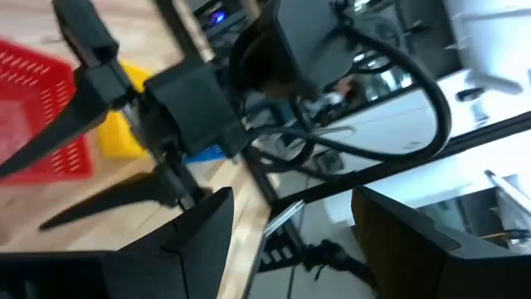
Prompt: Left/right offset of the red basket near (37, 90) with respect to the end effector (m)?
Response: Roughly 0.303 meters left.

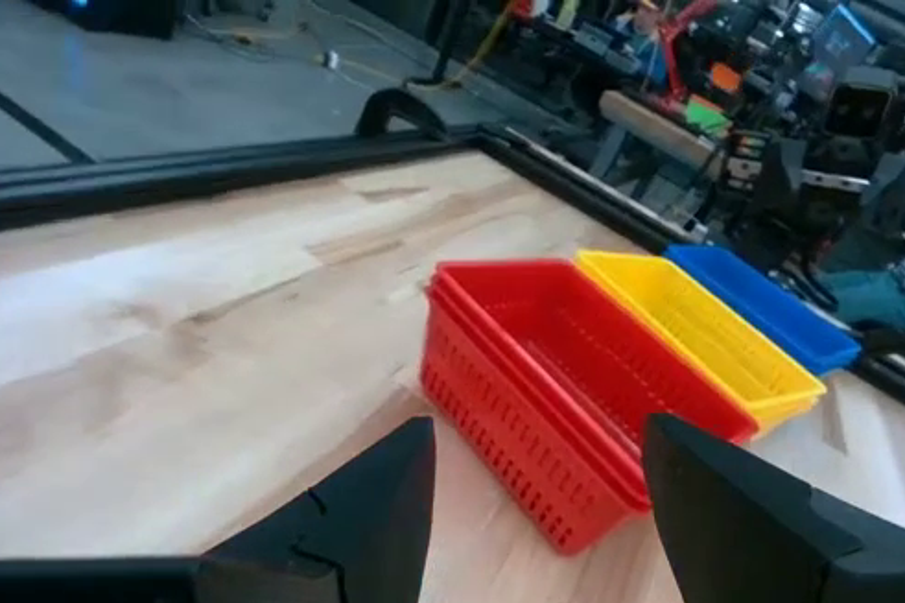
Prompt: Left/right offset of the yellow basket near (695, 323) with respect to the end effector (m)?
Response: Roughly 0.141 meters right.

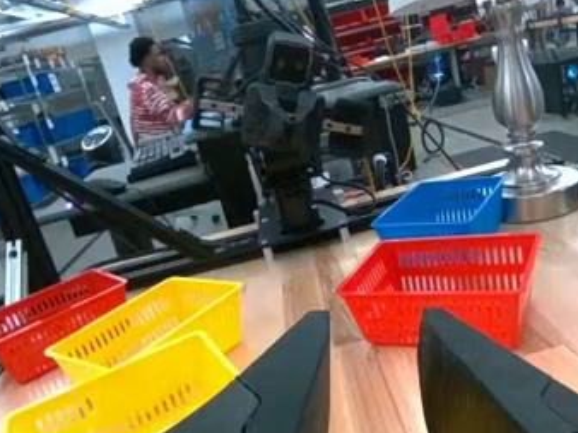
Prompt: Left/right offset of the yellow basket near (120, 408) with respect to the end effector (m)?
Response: Roughly 0.159 meters left.

